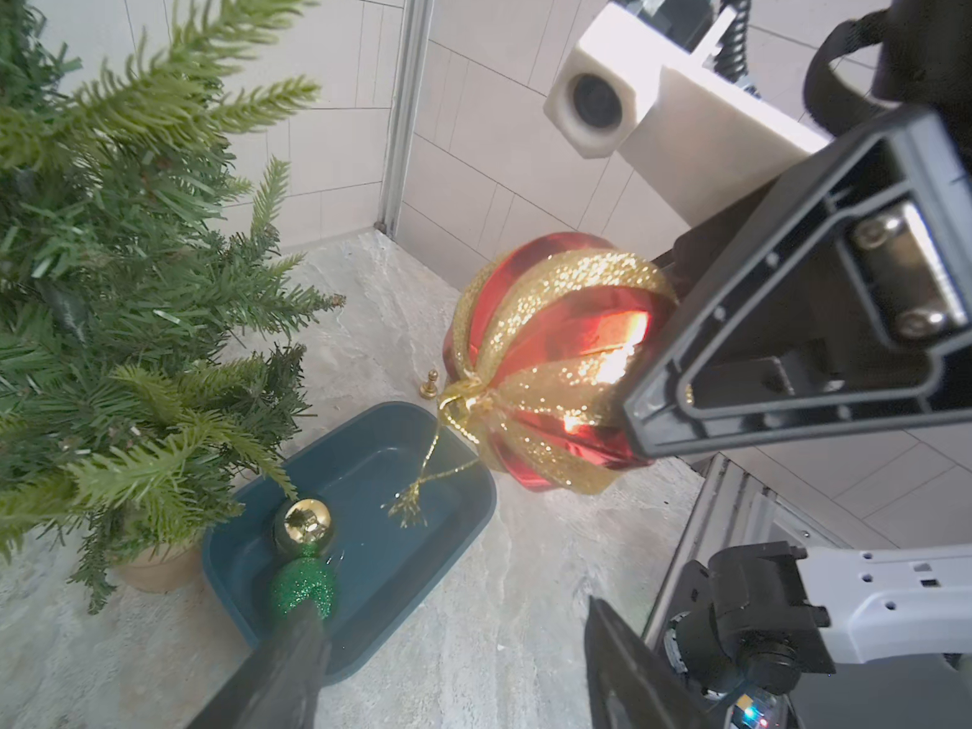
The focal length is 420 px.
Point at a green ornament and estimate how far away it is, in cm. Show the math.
Position in the image: (303, 580)
Edge pixels: (271, 586), (336, 589)
Apparent span = sqrt((336 - 271)^2 + (589 - 586)^2) = 65 px
Actual span: about 4.9 cm
Distance = focal length * actual span / apparent span = 420 * 4.9 / 65 = 31.7 cm
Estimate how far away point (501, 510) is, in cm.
46.7
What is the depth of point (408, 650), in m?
0.355
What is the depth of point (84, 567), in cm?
29.7
